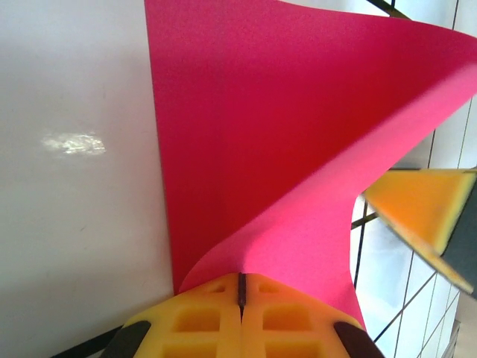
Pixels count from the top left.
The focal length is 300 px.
The pink paper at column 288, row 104 closer than 3.3cm to the fingertips? (Y/N) -> N
